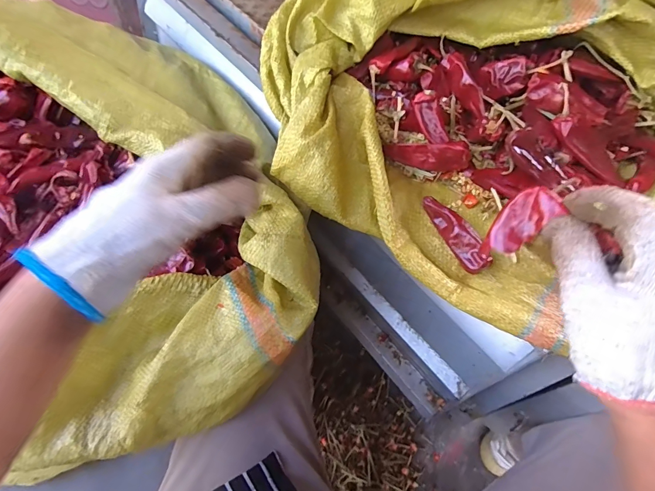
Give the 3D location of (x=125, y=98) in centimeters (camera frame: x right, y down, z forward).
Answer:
(-24.9, -18.0, 47.2)

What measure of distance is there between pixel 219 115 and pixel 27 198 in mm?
260

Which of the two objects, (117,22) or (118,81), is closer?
(118,81)

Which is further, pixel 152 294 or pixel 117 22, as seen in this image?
pixel 117 22

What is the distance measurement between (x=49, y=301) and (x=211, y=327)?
0.148 m

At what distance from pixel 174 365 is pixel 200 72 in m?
0.464

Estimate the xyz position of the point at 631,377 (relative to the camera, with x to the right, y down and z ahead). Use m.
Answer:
(0.167, 0.072, 0.210)

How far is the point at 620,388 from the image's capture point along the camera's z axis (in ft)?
0.710

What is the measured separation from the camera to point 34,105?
513 millimetres

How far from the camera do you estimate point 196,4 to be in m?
0.605

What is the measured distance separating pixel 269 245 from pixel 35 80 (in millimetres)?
373

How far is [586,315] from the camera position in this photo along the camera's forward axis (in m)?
0.223

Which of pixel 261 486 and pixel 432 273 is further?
pixel 261 486

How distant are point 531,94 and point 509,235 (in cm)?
21.7

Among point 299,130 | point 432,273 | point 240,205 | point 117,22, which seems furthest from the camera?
point 117,22

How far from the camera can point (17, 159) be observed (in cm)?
44.8

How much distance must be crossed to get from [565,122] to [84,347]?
1.668 ft

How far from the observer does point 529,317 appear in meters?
0.331

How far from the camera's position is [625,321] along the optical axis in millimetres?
208

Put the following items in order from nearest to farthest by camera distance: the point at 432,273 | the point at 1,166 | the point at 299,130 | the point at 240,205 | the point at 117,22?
the point at 240,205
the point at 432,273
the point at 299,130
the point at 1,166
the point at 117,22

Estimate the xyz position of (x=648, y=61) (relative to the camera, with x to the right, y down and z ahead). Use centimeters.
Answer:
(34.2, -19.6, 40.8)

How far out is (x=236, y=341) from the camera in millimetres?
349

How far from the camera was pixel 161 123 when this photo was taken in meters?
0.464
